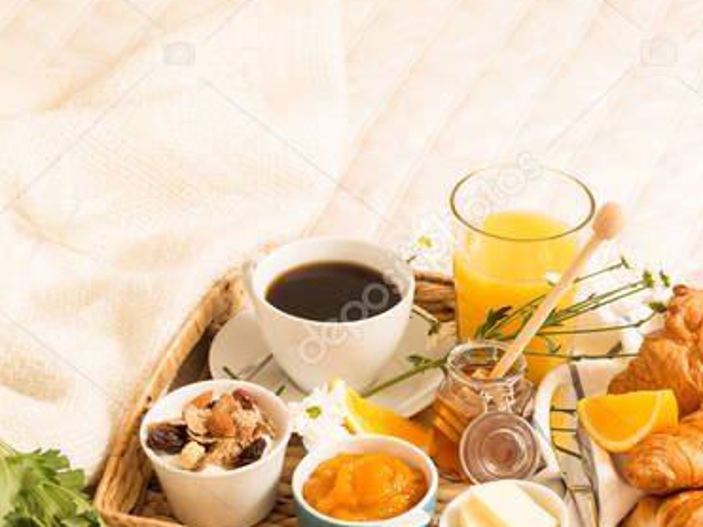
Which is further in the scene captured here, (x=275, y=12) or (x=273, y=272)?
(x=275, y=12)

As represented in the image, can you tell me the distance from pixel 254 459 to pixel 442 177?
481mm

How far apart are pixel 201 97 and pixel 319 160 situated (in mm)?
128

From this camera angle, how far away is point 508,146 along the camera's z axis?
1.57m

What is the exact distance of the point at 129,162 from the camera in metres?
1.44

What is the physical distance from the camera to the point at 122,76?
1.53 m

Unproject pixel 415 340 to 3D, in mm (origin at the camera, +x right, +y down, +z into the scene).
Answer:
(54, 65, 1304)

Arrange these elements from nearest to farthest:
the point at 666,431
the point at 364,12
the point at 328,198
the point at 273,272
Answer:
the point at 666,431 → the point at 273,272 → the point at 328,198 → the point at 364,12

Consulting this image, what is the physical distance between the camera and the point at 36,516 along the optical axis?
1.04 metres

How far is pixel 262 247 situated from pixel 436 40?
0.46 m

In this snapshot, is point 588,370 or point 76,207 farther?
point 76,207

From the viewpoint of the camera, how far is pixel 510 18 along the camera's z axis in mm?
1777

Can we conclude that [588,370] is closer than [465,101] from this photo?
Yes

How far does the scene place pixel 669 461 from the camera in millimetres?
1039

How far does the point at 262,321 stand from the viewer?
123 centimetres

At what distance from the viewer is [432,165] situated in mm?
1548

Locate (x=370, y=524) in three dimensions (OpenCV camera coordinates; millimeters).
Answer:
(13, 182, 1067)

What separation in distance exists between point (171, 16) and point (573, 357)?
76 centimetres

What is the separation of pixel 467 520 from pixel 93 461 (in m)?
0.30

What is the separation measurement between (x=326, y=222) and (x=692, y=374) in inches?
18.3

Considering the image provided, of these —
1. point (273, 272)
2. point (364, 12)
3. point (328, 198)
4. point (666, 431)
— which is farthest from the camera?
point (364, 12)

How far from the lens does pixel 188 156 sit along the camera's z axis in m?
1.45

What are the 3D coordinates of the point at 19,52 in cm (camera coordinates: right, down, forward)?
(-37, -24, 174)
